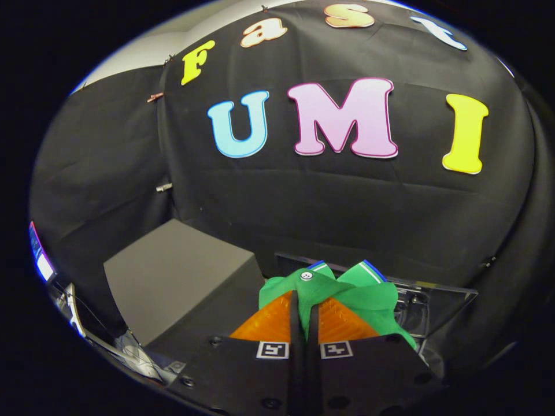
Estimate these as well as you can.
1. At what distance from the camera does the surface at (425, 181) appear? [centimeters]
46.9 cm
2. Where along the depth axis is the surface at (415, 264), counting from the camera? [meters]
0.623 m
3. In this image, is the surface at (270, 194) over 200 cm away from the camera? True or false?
False
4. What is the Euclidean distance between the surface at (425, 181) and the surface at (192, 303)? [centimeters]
72.8 cm
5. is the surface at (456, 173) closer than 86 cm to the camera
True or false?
True
